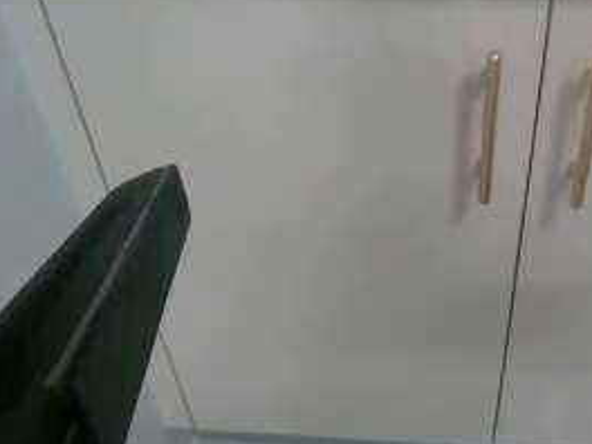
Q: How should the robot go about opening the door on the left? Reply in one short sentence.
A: Grip its vertical handle firmly and pull the door gently outward.
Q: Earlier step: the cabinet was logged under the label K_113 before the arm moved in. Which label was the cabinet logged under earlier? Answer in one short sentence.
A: The cabinet was logged under the label K_113.
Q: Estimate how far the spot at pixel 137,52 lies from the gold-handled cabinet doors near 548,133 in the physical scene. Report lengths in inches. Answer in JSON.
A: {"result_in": 13.0}
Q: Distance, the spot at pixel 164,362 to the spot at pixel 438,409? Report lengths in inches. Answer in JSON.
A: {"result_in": 12.9}
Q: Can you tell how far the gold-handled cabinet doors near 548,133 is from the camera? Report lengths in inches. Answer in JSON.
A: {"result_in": 22.1}
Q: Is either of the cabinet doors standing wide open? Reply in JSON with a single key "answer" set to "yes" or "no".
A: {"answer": "no"}
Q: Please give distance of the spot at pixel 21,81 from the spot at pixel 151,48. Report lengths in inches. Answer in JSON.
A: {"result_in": 4.7}
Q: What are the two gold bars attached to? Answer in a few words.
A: The white cabinet doors
